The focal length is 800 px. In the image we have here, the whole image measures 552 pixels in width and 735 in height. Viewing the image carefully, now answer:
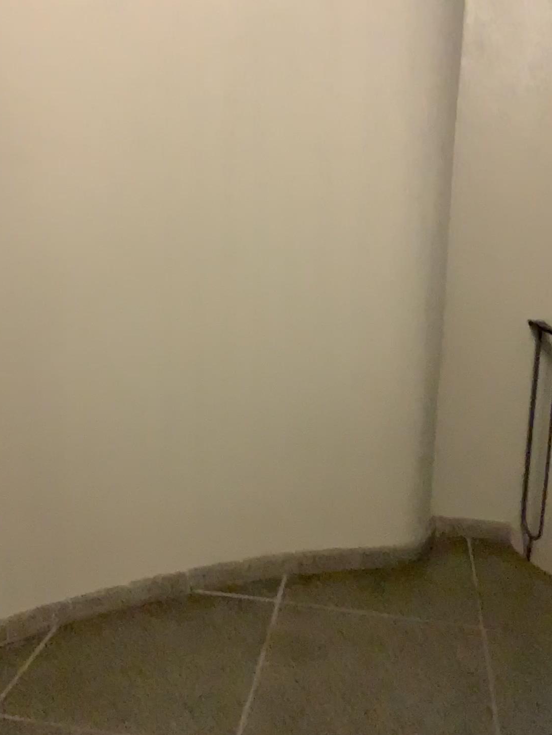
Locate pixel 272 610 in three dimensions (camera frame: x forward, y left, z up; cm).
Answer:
(272, 1, -80)

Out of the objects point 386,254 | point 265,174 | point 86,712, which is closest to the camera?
point 86,712

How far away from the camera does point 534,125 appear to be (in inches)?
114

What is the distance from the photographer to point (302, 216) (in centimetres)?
266

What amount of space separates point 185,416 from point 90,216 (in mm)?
745

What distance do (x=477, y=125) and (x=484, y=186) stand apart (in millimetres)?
225

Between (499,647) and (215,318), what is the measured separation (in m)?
1.38

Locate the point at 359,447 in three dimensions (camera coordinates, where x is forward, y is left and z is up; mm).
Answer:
(2946, -304, -288)

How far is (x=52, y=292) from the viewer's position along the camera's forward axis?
2.38 metres

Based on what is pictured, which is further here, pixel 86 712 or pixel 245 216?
pixel 245 216

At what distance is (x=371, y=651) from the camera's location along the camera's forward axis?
8.30 feet

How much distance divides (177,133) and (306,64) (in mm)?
481

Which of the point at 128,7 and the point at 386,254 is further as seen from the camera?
the point at 386,254

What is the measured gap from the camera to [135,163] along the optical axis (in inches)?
94.9

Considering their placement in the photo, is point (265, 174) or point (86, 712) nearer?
point (86, 712)

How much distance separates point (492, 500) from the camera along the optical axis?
3289 millimetres

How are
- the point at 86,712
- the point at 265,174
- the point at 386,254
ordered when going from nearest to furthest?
the point at 86,712 < the point at 265,174 < the point at 386,254

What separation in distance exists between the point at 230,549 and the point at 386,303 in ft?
3.40

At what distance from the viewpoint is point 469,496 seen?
329 cm

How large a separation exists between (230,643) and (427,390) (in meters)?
1.16

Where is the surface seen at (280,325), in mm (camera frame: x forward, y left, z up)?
(2743, -14, 143)

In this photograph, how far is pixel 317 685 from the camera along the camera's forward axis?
2.36 meters

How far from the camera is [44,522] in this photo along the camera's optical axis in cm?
254
